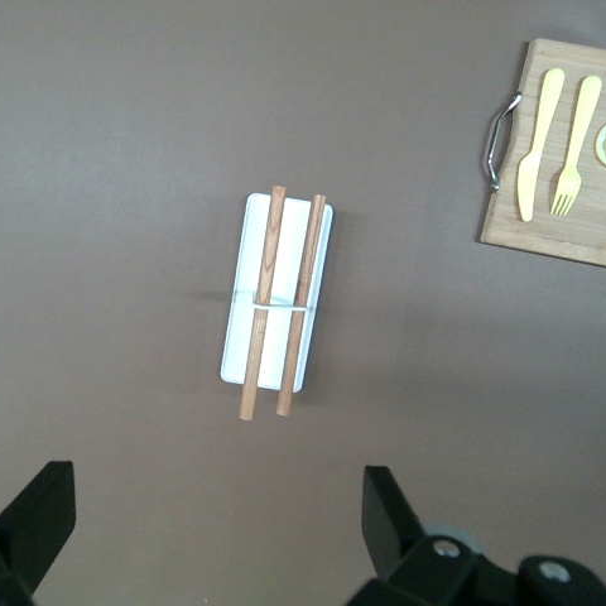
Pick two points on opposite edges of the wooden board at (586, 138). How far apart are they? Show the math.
True span: about 24.2 cm
Edges: (564, 258), (603, 51)
Span in the image = sqrt((603 - 564)^2 + (258 - 51)^2) = 211 px
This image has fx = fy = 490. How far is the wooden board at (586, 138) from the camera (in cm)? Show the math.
Depth = focal length * true span / span in the image = 490 * 24.2 / 211 = 56.2 cm
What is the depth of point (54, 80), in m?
0.598
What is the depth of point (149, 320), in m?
0.637
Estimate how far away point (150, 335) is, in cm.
64.0
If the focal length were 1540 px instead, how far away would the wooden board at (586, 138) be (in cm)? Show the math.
Depth = focal length * true span / span in the image = 1540 * 24.2 / 211 = 176.6 cm
